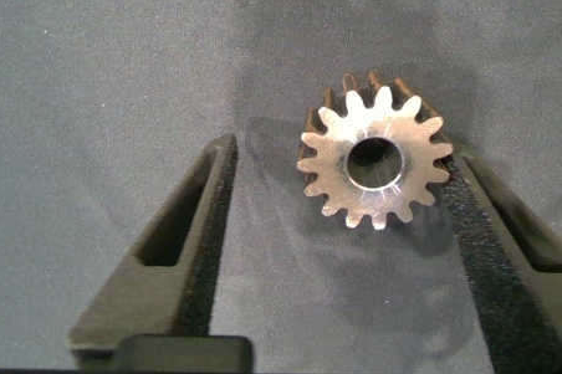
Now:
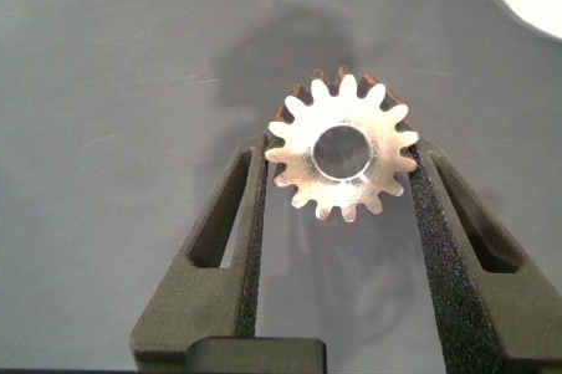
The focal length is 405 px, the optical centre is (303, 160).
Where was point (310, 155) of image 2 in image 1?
moved
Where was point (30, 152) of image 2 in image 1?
[163, 185]
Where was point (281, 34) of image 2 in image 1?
[515, 100]
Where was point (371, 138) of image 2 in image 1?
moved
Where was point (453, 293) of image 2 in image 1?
on the gripper
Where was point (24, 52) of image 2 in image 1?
[179, 69]
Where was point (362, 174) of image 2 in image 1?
moved
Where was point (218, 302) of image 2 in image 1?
on the gripper
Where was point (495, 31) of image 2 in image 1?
out of view
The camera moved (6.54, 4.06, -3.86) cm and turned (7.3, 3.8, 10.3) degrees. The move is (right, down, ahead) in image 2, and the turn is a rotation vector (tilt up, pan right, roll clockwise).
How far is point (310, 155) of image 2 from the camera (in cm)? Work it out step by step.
Match in image 1: it moved, so can't triangulate
Depth: about 10.9 cm
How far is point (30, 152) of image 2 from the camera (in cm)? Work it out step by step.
Match in image 1: (163, 185)
Lens distortion: small
Without the rotation = (163, 185) rotated by (-7.3, -3.8, -10.3) degrees = (141, 267)
Shift in y = 267 - 152 = 115 px
Pixels from centre = 267 - 160 = 107 px
Depth = (focal length * move down - pixels from centre * move ahead) / shift = (405 * 4.06 - 107 * (-3.86)) / 115 = (1644.3 - (-413.02)) / 115 = 2057.32 / 115 = 17.9 cm
